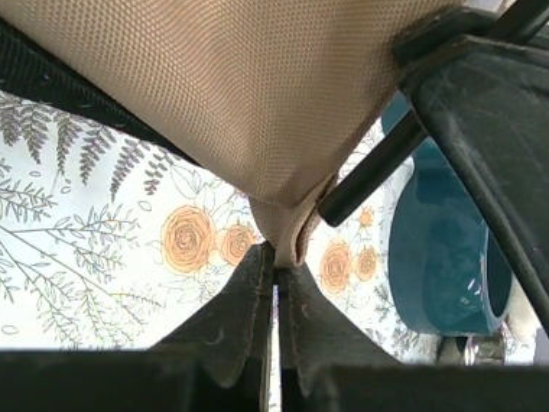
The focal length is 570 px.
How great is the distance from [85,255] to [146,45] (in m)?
0.206

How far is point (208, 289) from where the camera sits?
341mm

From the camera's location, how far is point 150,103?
0.343ft

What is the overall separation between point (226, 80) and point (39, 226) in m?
0.186

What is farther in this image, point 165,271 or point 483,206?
point 165,271

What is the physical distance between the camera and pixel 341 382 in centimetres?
3.3

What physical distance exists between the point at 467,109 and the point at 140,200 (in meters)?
0.238

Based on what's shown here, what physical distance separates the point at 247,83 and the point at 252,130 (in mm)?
11

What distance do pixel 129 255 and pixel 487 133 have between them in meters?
0.240

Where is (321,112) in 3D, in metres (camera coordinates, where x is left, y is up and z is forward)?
(-0.010, 0.019, 0.114)

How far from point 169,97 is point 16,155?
6.99 inches

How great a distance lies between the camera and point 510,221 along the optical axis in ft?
0.329

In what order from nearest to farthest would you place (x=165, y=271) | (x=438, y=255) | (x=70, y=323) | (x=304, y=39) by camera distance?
(x=304, y=39)
(x=70, y=323)
(x=165, y=271)
(x=438, y=255)

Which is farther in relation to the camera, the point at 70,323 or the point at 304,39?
the point at 70,323

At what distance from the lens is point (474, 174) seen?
0.095 metres

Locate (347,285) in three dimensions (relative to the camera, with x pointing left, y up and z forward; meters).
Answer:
(-0.058, -0.062, 0.447)

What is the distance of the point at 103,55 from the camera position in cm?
9.4

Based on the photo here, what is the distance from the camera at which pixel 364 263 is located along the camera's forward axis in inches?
18.23

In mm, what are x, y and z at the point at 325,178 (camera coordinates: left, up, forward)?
(-11, 6, 125)

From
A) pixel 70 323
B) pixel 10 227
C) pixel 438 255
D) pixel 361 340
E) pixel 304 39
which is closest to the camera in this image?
pixel 361 340

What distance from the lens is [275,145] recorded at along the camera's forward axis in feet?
0.401

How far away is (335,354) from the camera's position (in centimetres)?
8.0

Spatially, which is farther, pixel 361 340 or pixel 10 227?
pixel 10 227
